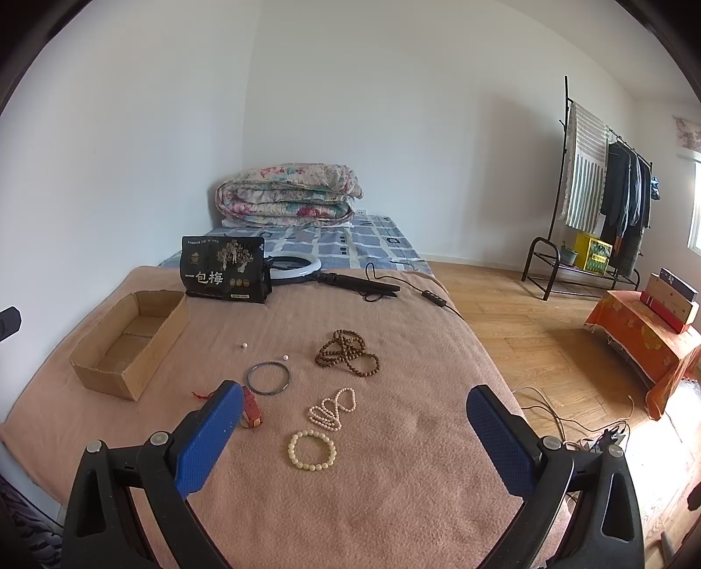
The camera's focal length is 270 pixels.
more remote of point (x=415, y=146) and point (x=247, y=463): point (x=415, y=146)
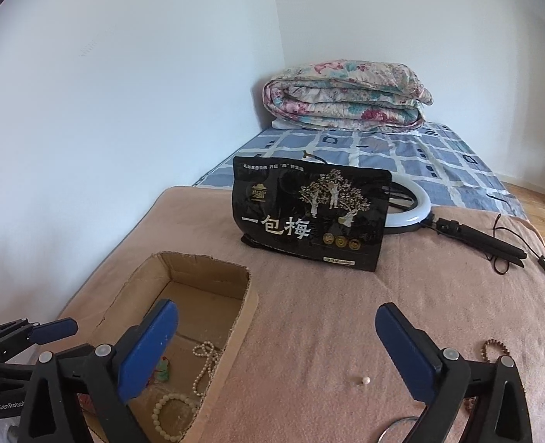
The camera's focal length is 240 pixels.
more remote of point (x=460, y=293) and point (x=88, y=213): point (x=88, y=213)
